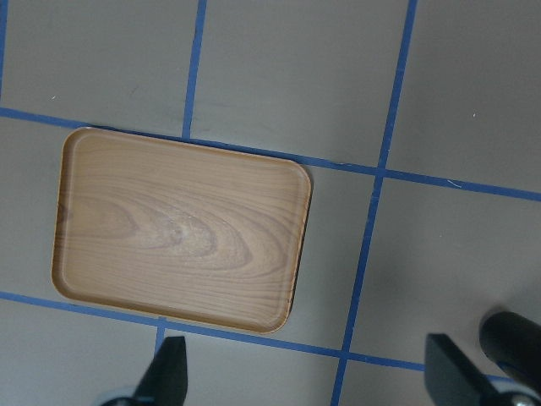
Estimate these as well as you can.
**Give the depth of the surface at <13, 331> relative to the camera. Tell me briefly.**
52.9cm.

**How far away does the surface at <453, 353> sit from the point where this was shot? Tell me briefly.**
12.8cm.

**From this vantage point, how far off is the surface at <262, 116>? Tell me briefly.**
Somewhere near 47.9cm.

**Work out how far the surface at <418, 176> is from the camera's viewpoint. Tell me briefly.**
It's roughly 48.0cm from the lens.

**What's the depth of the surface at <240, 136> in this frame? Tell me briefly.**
Looks like 48.3cm.

